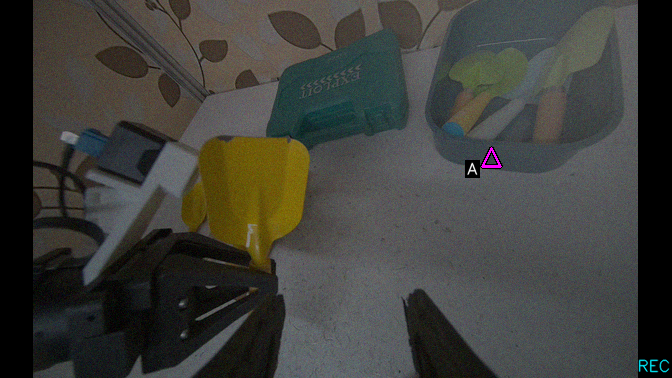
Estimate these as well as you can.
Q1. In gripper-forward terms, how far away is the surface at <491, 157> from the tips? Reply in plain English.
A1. Only counting the approach direction, the surface at <491, 157> is forward of the fingertip plane by 6.2 in.

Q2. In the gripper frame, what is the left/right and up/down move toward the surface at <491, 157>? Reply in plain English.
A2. Lining the jaws up with the surface at <491, 157> requires a translation of 6.4 in right and 0.4 in up.

